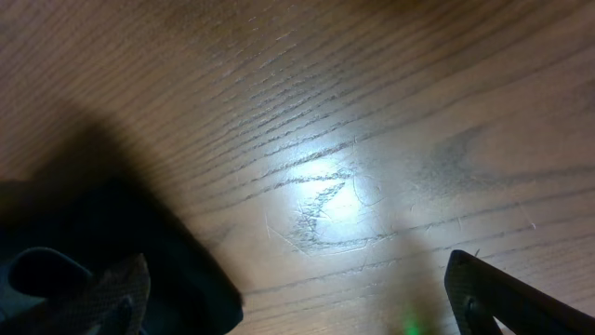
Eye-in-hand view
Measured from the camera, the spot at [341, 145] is 165 mm away.
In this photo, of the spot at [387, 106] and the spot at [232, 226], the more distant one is the spot at [232, 226].
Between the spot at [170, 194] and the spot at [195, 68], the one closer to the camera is the spot at [195, 68].
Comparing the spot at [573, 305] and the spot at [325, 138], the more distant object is the spot at [573, 305].
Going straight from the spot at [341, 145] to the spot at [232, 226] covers 91 mm.
